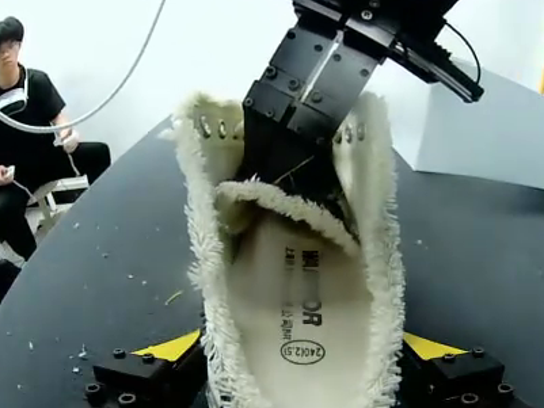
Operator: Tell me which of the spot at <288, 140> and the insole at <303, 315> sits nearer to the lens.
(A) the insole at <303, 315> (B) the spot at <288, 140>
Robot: (A) the insole at <303, 315>
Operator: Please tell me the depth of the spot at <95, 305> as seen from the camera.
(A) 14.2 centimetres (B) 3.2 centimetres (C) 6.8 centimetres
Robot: (A) 14.2 centimetres
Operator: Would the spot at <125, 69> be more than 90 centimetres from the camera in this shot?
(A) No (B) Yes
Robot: (B) Yes
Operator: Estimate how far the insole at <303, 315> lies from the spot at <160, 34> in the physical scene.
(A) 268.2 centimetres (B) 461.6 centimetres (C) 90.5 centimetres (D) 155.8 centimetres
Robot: (D) 155.8 centimetres
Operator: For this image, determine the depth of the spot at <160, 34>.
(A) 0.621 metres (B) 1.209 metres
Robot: (B) 1.209 metres
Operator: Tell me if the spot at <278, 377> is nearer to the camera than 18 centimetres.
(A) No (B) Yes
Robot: (B) Yes
